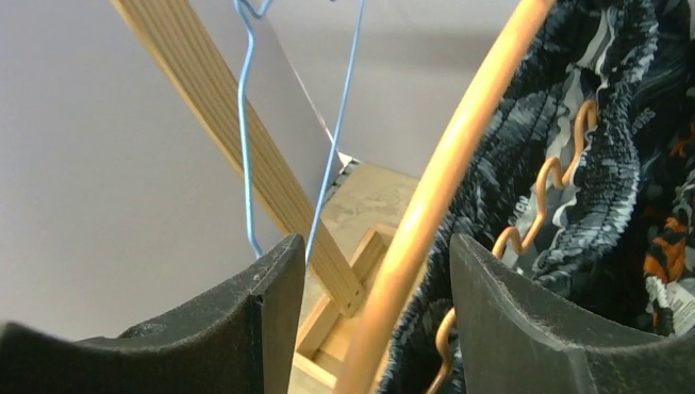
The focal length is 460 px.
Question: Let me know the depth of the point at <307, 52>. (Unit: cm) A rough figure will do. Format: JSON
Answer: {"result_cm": 72}

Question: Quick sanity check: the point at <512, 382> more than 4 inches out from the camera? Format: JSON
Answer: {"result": false}

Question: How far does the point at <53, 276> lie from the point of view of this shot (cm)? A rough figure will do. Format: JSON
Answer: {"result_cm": 58}

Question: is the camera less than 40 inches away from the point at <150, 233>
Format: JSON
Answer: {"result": true}

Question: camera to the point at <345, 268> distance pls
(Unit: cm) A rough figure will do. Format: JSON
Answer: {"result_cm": 63}

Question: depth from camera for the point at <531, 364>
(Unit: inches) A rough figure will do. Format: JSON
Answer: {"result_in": 3}

